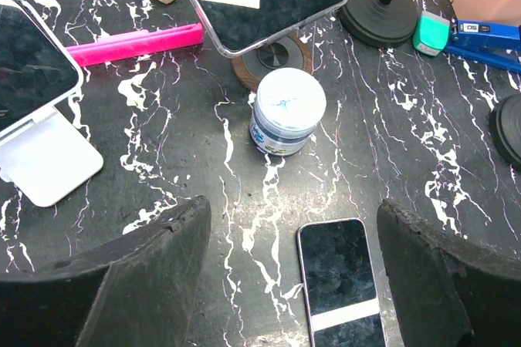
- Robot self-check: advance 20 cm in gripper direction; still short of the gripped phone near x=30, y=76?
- no
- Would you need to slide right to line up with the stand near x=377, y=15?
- yes
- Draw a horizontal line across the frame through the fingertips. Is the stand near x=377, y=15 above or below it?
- above
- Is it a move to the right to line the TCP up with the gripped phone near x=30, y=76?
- no
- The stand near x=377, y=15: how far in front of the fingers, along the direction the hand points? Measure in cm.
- 34.1 cm
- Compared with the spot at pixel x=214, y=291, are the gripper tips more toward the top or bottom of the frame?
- top
